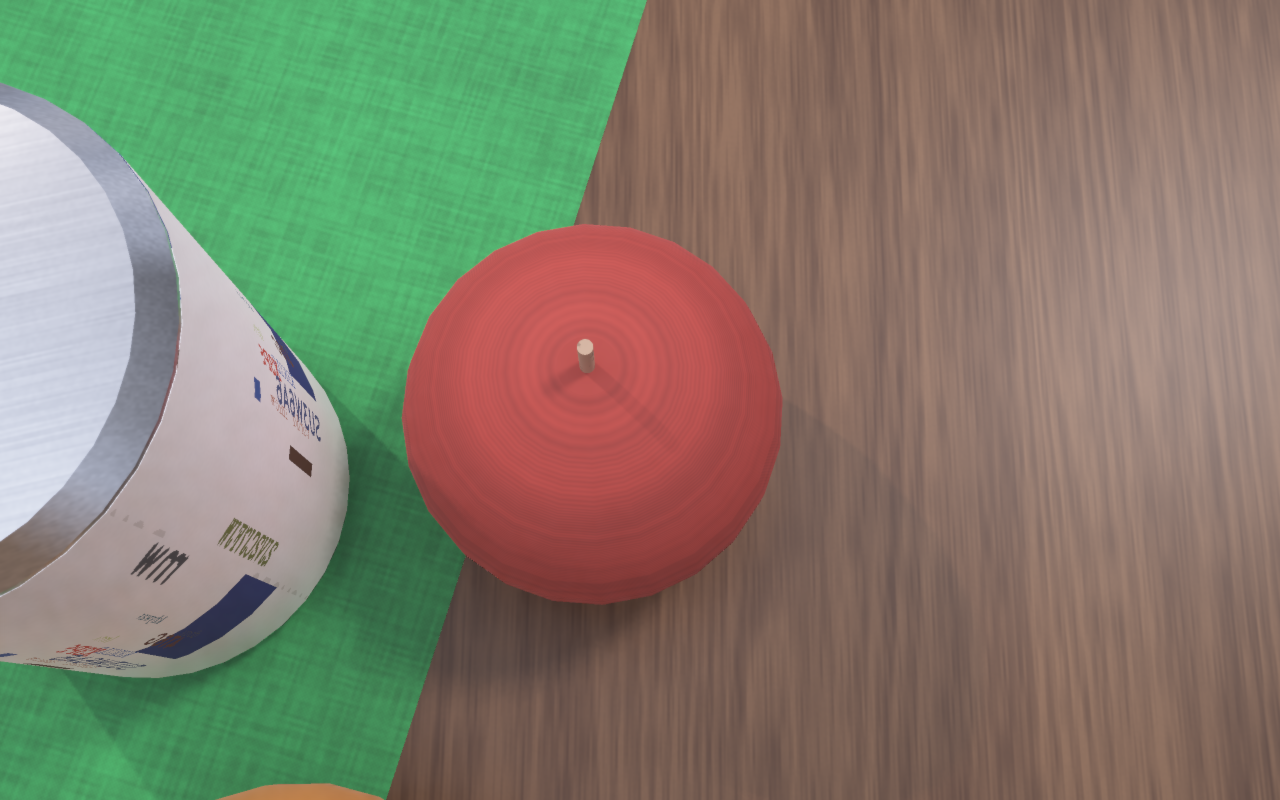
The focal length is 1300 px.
What depth would a depth sensor at the camera report for the spot at pixel <1229, 453>? (Unit: millimetres) Answer: Roughly 269 mm.
Distance of the spot at pixel <71, 305> from the lens? (Unit: millimetres) Answer: Roughly 160 mm.
Where along the depth axis is the spot at pixel <1123, 228>, counting from the camera? (Unit: millimetres) Answer: Roughly 282 mm.
Say the depth of the spot at pixel <277, 498>. (Unit: millimetres) Answer: Roughly 214 mm.
What's the camera's distance to the spot at pixel <560, 313>? (Unit: millimetres) Answer: Roughly 211 mm.
Which is closer to the camera if you compare the spot at pixel <1035, 239> and the spot at pixel <68, 135>? Answer: The spot at pixel <68, 135>.
I'd like to know the distance between the spot at pixel <1123, 228> and the spot at pixel <68, 135>. (Unit: millimetres) Answer: Roughly 212 mm.
